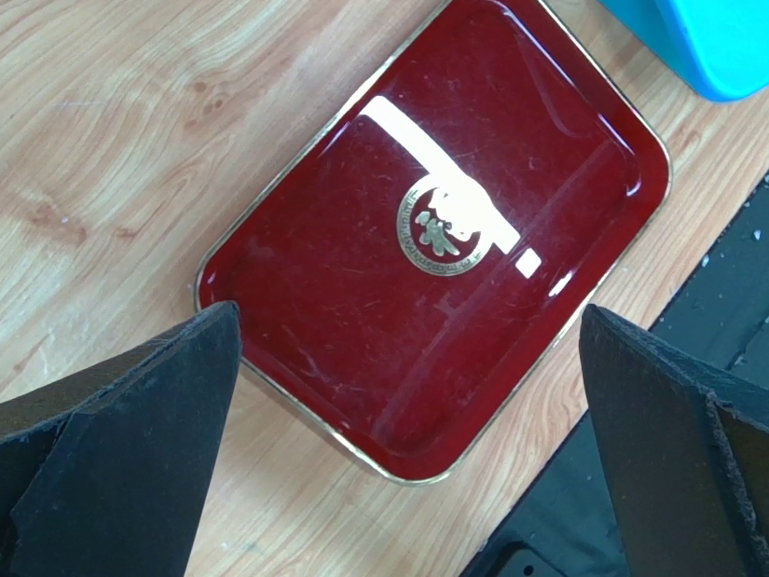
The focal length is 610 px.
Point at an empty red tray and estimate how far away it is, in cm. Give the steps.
Position in the image: (338, 311)
Opposite edges: (292, 401), (599, 66)
Size in pixels = sqrt((599 - 292)^2 + (401 - 66)^2) = 454 px
Real size ≈ 24.1 cm
Distance = focal length * real size / size in pixels = 610 * 24.1 / 454 = 32.4 cm
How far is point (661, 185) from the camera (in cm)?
34.7
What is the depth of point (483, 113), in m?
0.330
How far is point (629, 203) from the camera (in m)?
0.356
